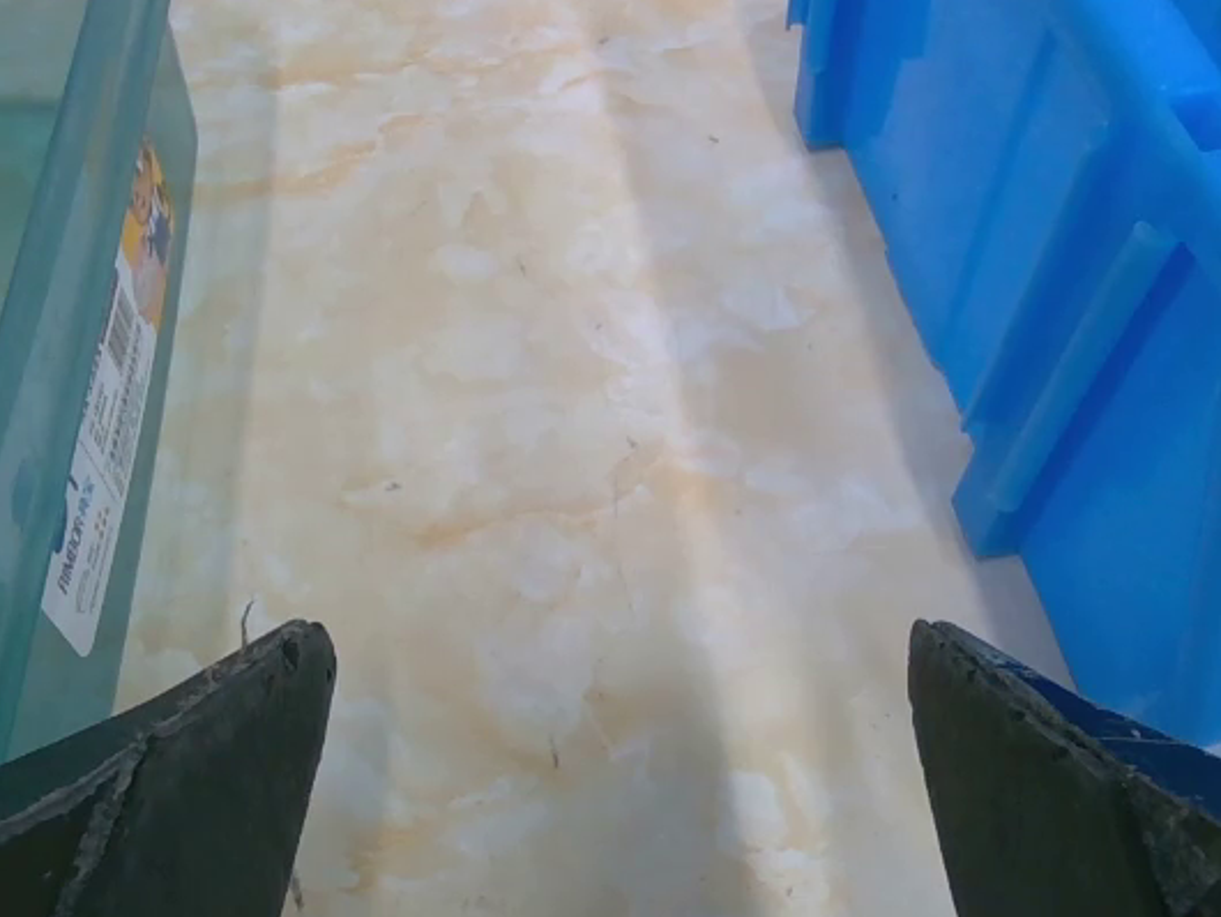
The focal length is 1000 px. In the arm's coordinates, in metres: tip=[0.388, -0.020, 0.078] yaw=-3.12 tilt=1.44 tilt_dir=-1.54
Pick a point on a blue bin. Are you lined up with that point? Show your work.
Blue bin: at (1219, 171)
Spot straight below the gripper: (635, 779)
Error right in the picture: about 0.079 m
Error up in the picture: about 0.039 m
Picture right, in the arm's axes = (cos(yaw), sin(yaw)) = (cos(-3.12), sin(-3.12)) = (-1.000, -0.022)
Picture up, in the arm's axes = (-sin(yaw), cos(yaw)) = (0.022, -1.000)
Move = error right * picture right + error up * picture up = 0.079 * (-1.000, -0.022) + 0.039 * (0.022, -1.000) = (-0.078, -0.041) m
Target = tip + move = (0.388, -0.020) + (-0.078, -0.041) = (0.310, -0.061) m
Distance to move = sqrt((-0.078)^2 + (-0.041)^2) = 0.088 m
Lined up (within 0.02 m)? 0.088 >= 0.02, so no
